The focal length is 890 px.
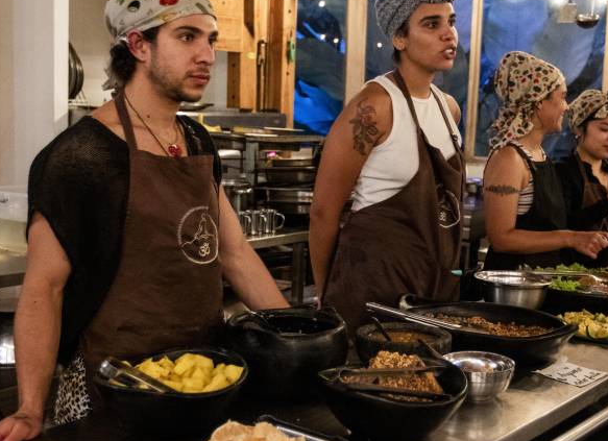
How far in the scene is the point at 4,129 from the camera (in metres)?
6.30

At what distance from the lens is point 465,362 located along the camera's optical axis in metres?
2.01

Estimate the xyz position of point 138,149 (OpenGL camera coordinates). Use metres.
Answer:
(-0.39, 0.17, -2.13)

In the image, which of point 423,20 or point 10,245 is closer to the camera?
point 423,20

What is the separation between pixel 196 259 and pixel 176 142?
32cm

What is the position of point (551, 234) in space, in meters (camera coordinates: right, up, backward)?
(0.93, -0.05, -3.32)

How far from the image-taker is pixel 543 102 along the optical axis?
353 cm

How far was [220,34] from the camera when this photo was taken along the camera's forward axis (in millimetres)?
7954

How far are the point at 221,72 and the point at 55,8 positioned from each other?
11.0 feet

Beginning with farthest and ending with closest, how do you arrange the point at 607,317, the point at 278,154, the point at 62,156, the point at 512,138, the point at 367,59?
1. the point at 367,59
2. the point at 278,154
3. the point at 512,138
4. the point at 607,317
5. the point at 62,156

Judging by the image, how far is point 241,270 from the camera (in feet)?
7.90

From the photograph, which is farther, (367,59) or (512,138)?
(367,59)

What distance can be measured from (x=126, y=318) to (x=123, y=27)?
707mm

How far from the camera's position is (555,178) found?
3.64m

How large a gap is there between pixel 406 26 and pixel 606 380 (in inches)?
51.6

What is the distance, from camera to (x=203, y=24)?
2.20 metres

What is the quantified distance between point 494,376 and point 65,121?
4580 mm

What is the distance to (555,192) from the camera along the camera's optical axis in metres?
3.60

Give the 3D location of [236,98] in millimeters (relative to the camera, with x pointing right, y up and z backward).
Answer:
(-648, 1168, -8545)

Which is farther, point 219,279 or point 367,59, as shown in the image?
point 367,59

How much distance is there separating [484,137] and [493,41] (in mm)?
1000

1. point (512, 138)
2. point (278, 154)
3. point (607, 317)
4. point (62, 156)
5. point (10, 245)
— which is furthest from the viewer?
point (278, 154)

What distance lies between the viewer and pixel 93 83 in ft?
24.3
